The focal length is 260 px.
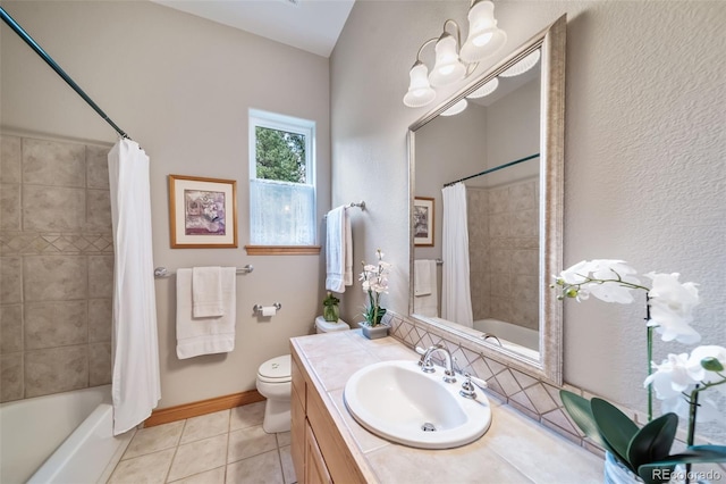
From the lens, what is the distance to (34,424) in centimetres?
149

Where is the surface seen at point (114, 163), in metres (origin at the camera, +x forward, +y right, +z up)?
(1.49, -1.45, 0.46)

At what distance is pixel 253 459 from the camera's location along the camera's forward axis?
1.51 metres

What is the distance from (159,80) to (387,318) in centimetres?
227

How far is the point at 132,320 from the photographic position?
1508 millimetres

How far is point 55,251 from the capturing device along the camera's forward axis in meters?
1.61

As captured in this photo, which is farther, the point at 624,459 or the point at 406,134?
the point at 406,134

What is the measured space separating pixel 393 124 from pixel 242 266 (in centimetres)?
153

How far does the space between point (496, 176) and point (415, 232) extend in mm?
454

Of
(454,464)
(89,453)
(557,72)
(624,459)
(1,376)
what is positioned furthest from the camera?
(1,376)

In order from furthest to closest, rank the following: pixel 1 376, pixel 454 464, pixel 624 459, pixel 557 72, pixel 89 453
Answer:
pixel 1 376
pixel 89 453
pixel 557 72
pixel 454 464
pixel 624 459

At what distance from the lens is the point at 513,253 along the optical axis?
0.84 m

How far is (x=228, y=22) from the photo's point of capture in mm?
1996

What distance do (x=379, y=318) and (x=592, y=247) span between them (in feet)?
3.34

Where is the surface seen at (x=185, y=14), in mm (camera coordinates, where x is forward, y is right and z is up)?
(1901, -1314, 1684)

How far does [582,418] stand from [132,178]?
2165 millimetres

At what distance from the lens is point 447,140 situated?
1.10m

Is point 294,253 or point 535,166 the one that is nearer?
point 535,166

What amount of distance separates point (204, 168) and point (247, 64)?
94 cm

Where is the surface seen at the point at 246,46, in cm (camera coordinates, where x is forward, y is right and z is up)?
(208, -94, 159)

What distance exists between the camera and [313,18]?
1.98 m

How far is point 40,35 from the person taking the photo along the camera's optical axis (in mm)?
1571
